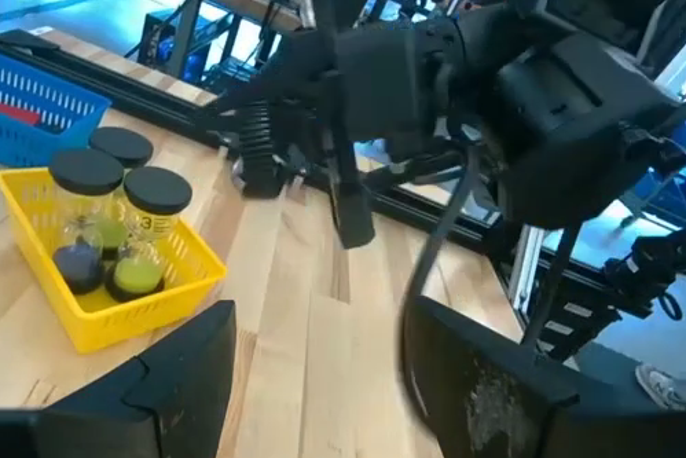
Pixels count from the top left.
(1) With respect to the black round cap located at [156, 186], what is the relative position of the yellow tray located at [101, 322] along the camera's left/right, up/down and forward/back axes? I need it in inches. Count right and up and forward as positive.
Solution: (-1.0, -3.4, -1.2)
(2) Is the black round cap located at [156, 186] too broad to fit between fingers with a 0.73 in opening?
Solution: yes
